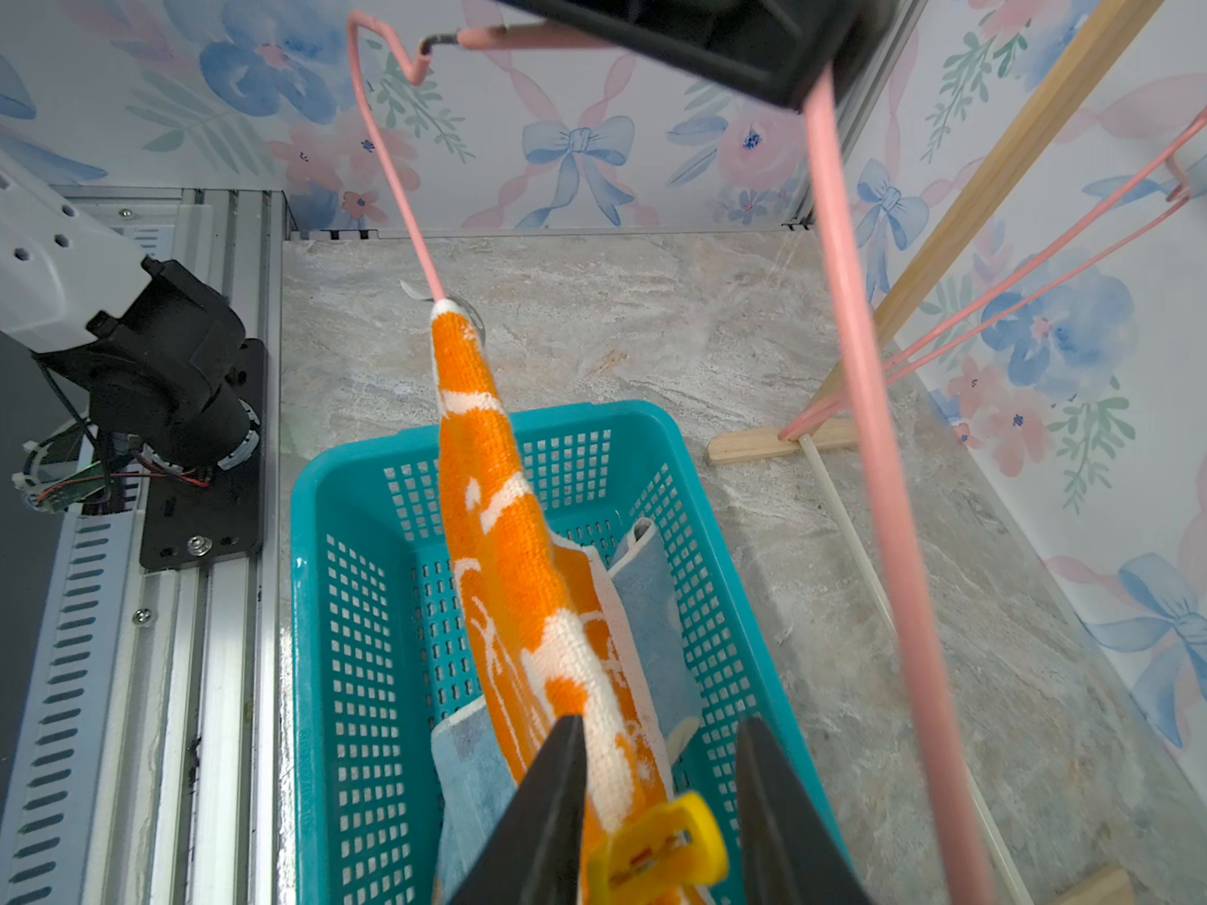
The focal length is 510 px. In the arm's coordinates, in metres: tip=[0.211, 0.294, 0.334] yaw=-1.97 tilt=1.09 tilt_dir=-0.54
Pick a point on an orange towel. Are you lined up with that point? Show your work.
Orange towel: pixel (497, 557)
Where the gripper would land if lowered vertically: (552, 804)
Error right in the image ≈ -0.043 m
Error up in the image ≈ 0.049 m
Image right, in the arm's axes = (cos(yaw), sin(yaw)) = (cos(-1.97), sin(-1.97)) = (-0.389, -0.921)
Image up, in the arm's axes = (-sin(yaw), cos(yaw)) = (0.921, -0.389)
Move = error right × image right + error up × image up = -0.043 × (-0.389, -0.921) + 0.049 × (0.921, -0.389) = (0.062, 0.021) m
Goal = tip + move = (0.211, 0.294) + (0.062, 0.021) = (0.273, 0.315) m
Length of the move = √(0.062² + 0.021²) = 0.065 m
Lined up (within 0.02 m)? 0.065 ≥ 0.02, so no
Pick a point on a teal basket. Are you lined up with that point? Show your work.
Teal basket: pixel (386, 673)
Where the gripper would land if lowered vertically: (552, 804)
Error right in the image ≈ -0.123 m
Error up in the image ≈ 0.066 m
Image right, in the arm's axes = (cos(yaw), sin(yaw)) = (cos(-1.97), sin(-1.97)) = (-0.389, -0.921)
Image up, in the arm's axes = (-sin(yaw), cos(yaw)) = (0.921, -0.389)
Move = error right × image right + error up × image up = -0.123 × (-0.389, -0.921) + 0.066 × (0.921, -0.389) = (0.109, 0.088) m
Goal = tip + move = (0.211, 0.294) + (0.109, 0.088) = (0.320, 0.382) m
Length of the move = √(0.109² + 0.088²) = 0.140 m
Lined up (within 0.02 m)? 0.140 ≥ 0.02, so no
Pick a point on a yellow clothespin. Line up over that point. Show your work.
Yellow clothespin: pixel (623, 878)
Where the gripper would land if lowered vertically: (552, 804)
Error right in the image ≈ -0.009 m (measured in the arm's xy plane; from this camera angle, the point appears right of the landing spot)
Error up in the image ≈ -0.019 m
Image right, in the arm's axes = (cos(yaw), sin(yaw)) = (cos(-1.97), sin(-1.97)) = (-0.389, -0.921)
Image up, in the arm's axes = (-sin(yaw), cos(yaw)) = (0.921, -0.389)
Move = error right × image right + error up × image up = -0.009 × (-0.389, -0.921) + (-0.019) × (0.921, -0.389) = (-0.014, 0.016) m
Goal = tip + move = (0.211, 0.294) + (-0.014, 0.016) = (0.197, 0.310) m
Length of the move = √((-0.014)² + 0.016²) = 0.021 m
Lined up to begin with (within 0.02 m)? 0.021 ≥ 0.02, so no
